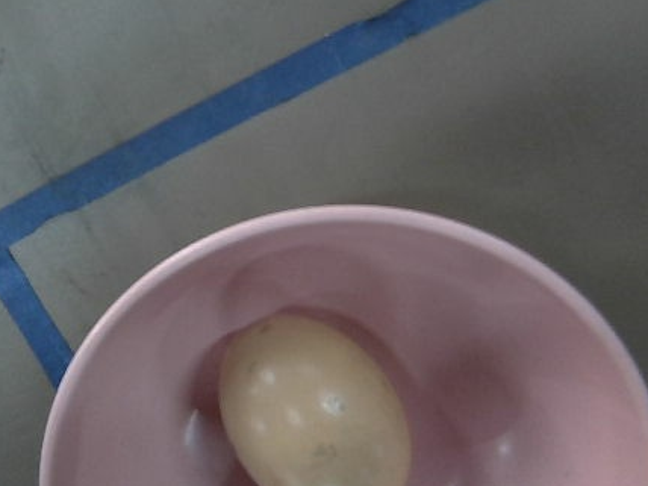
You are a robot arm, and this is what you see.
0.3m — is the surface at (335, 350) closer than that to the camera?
yes
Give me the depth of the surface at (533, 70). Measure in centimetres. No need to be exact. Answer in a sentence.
In camera coordinates, the surface at (533, 70) has a depth of 19cm.
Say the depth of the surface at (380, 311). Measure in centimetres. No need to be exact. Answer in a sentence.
Seen from the camera, the surface at (380, 311) lies at a depth of 18cm.
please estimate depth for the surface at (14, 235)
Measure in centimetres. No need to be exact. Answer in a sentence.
The distance between the lens and the surface at (14, 235) is 19cm.
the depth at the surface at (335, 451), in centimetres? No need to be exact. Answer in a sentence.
The surface at (335, 451) appears at a camera distance of 17cm.
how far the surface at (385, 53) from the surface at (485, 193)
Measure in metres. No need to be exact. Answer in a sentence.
A string stretched from the surface at (385, 53) to the surface at (485, 193) would measure 0.05m.
